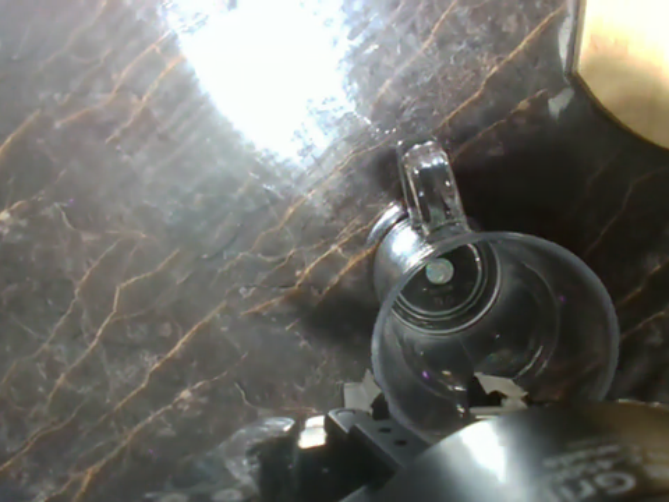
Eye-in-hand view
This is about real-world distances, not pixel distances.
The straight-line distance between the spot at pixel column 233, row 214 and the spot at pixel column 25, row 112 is 13 centimetres.
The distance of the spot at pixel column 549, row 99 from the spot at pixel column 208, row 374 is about 25 centimetres.
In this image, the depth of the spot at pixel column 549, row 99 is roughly 34 centimetres.
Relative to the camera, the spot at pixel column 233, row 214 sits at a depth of 36 centimetres.
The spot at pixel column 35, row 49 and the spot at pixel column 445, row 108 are 22 centimetres apart.
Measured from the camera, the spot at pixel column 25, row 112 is 34 centimetres away.
